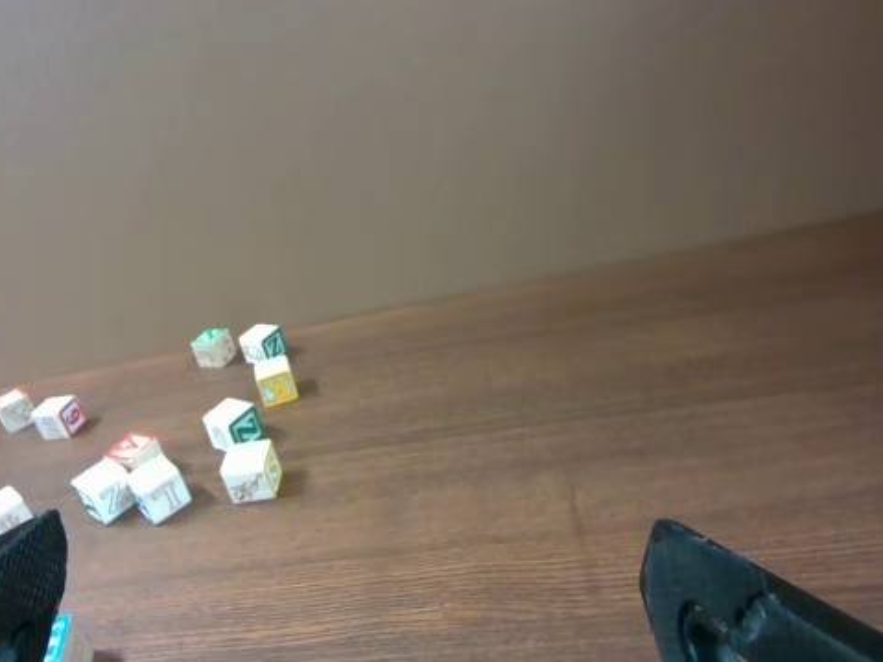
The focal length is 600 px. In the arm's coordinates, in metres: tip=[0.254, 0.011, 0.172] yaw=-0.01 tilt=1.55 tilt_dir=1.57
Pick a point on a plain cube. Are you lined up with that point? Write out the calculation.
Plain cube: at (251, 469)
Where the gripper would land if lowered vertically: below the picture
Error right in the picture ~ -0.106 m
Error up in the picture ~ 0.238 m
Picture right, in the arm's axes = (cos(yaw), sin(yaw)) = (cos(-0.01), sin(-0.01)) = (1.000, -0.010)
Picture up, in the arm's axes = (-sin(yaw), cos(yaw)) = (0.010, 1.000)
Move = error right * picture right + error up * picture up = -0.106 * (1.000, -0.010) + 0.238 * (0.010, 1.000) = (-0.104, 0.239) m
Target = tip + move = (0.254, 0.011) + (-0.104, 0.239) = (0.150, 0.250) m
Distance to move = sqrt((-0.104)**2 + 0.239**2) = 0.261 m
Lined up (within 0.02 m)? 0.261 >= 0.02, so no
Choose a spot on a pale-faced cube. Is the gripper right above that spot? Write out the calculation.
Pale-faced cube: at (107, 498)
Where the gripper would land if lowered vertically: below the picture
Error right in the picture ~ -0.214 m
Error up in the picture ~ 0.248 m
Picture right, in the arm's axes = (cos(yaw), sin(yaw)) = (cos(-0.01), sin(-0.01)) = (1.000, -0.010)
Picture up, in the arm's axes = (-sin(yaw), cos(yaw)) = (0.010, 1.000)
Move = error right * picture right + error up * picture up = -0.214 * (1.000, -0.010) + 0.248 * (0.010, 1.000) = (-0.212, 0.250) m
Target = tip + move = (0.254, 0.011) + (-0.212, 0.250) = (0.042, 0.261) m
Distance to move = sqrt((-0.212)**2 + 0.250**2) = 0.328 m
Lined up (within 0.02 m)? 0.328 >= 0.02, so no
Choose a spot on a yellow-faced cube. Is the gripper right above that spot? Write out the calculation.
Yellow-faced cube: at (271, 369)
Where the gripper would land if lowered vertically: below the picture
Error right in the picture ~ -0.111 m
Error up in the picture ~ 0.373 m
Picture right, in the arm's axes = (cos(yaw), sin(yaw)) = (cos(-0.01), sin(-0.01)) = (1.000, -0.010)
Picture up, in the arm's axes = (-sin(yaw), cos(yaw)) = (0.010, 1.000)
Move = error right * picture right + error up * picture up = -0.111 * (1.000, -0.010) + 0.373 * (0.010, 1.000) = (-0.107, 0.374) m
Target = tip + move = (0.254, 0.011) + (-0.107, 0.374) = (0.147, 0.385) m
Distance to move = sqrt((-0.107)**2 + 0.374**2) = 0.389 m
Lined up (within 0.02 m)? 0.389 >= 0.02, so no
